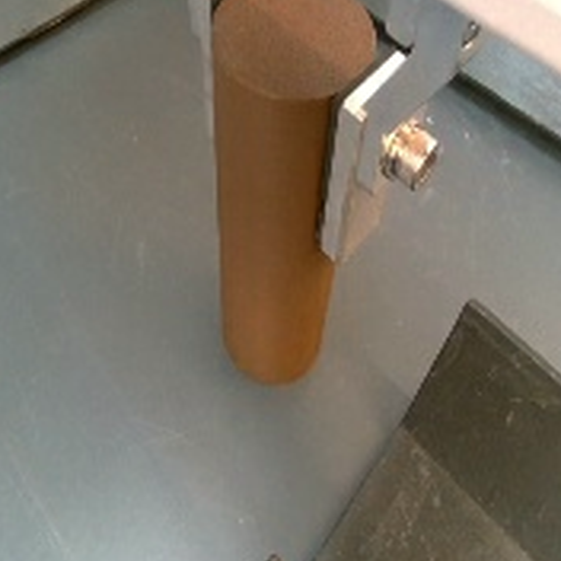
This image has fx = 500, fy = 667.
* **the spot at (454, 62) vs the spot at (269, 266) nearer camera:** spot at (454, 62)
* **the spot at (514, 138) vs the spot at (106, 457) nearer camera:** spot at (106, 457)
* **the spot at (129, 451) vs the spot at (505, 266) nearer camera:** spot at (129, 451)
* **the spot at (100, 444) depth estimate (millimetres):** 174
